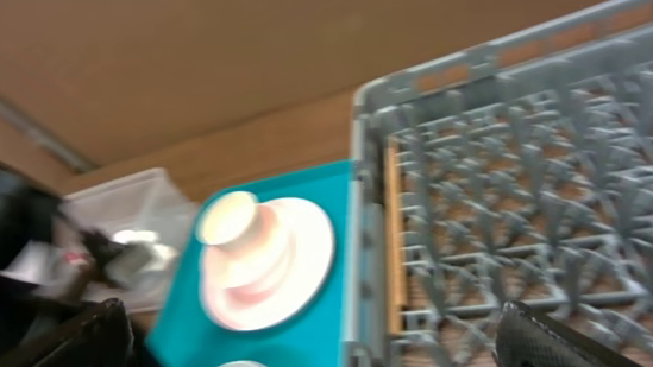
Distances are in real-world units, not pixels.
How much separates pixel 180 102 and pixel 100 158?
370 millimetres

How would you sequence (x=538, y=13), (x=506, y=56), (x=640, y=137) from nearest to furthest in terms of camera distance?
1. (x=640, y=137)
2. (x=506, y=56)
3. (x=538, y=13)

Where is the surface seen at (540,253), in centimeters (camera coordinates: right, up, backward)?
(19.4, -6.3, -35.5)

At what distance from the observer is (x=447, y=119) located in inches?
20.25

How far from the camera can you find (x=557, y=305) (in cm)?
32.8

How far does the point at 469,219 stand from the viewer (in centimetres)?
40.2

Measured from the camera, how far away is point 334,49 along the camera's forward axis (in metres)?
0.648

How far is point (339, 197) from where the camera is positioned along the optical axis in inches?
20.91

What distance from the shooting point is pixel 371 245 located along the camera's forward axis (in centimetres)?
38.0

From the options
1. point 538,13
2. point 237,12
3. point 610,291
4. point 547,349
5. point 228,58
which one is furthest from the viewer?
point 228,58

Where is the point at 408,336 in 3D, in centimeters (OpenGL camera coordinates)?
(7.6, -14.3, -36.2)

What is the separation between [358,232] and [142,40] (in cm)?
57.6

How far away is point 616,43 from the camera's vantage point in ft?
1.350

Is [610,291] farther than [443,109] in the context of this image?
No

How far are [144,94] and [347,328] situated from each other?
691mm

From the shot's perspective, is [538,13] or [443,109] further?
[538,13]

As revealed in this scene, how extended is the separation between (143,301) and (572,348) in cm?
59.9

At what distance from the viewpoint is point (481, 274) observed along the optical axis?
0.365 meters

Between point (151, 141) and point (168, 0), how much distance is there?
0.382 meters

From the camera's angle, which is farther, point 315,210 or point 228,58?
point 228,58

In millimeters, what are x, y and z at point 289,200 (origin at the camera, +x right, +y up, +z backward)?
(-52, -23, -538)

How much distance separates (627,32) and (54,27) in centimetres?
87.5

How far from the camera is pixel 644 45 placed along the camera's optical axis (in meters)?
0.412
